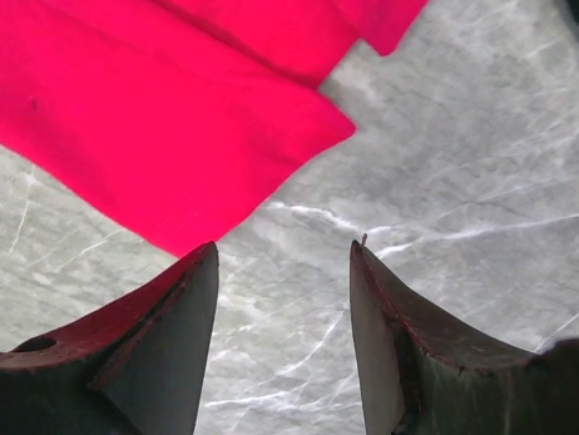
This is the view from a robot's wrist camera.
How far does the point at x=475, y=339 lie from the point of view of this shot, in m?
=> roughly 0.08 m
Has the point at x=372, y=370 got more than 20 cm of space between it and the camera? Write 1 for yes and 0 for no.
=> 0
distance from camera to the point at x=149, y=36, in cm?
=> roughly 19 cm
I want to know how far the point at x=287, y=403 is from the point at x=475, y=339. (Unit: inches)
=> roughly 11 in
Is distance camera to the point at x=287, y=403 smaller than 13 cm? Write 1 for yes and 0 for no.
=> 0
